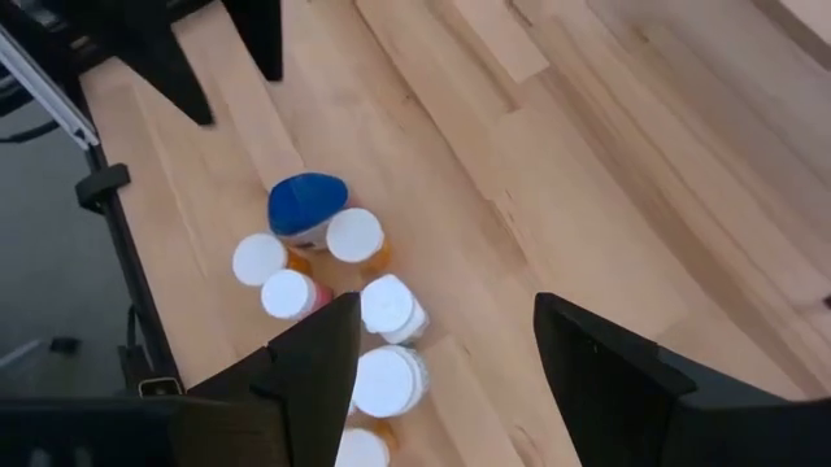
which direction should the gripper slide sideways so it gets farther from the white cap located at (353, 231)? Right
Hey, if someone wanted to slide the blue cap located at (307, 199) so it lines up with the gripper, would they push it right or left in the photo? Right
